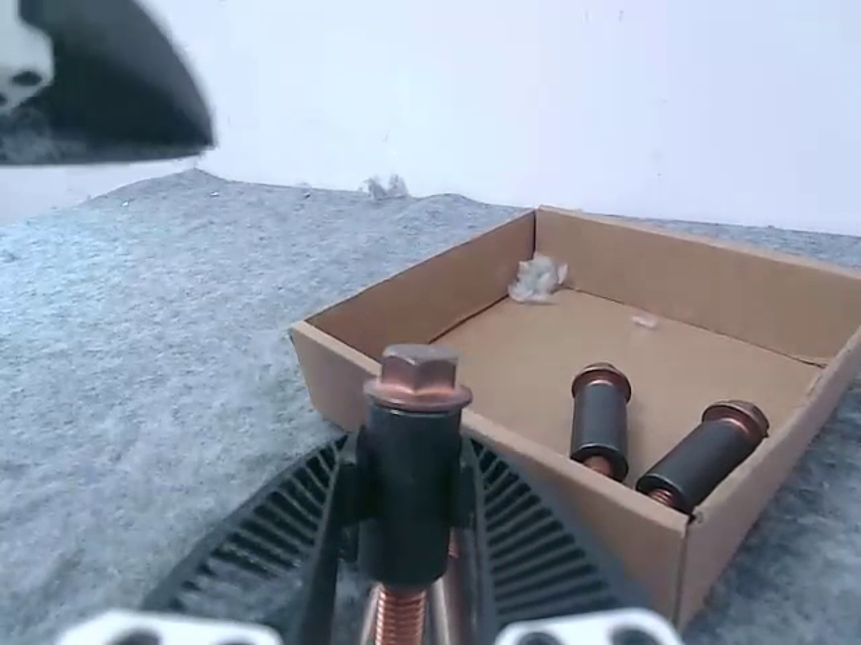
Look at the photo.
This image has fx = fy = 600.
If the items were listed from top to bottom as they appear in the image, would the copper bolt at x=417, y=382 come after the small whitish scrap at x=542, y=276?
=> Yes.
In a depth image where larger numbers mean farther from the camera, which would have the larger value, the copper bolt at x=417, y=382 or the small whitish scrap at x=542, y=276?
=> The small whitish scrap.
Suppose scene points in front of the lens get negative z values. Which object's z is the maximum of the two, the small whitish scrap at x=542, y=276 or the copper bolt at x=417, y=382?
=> The copper bolt.
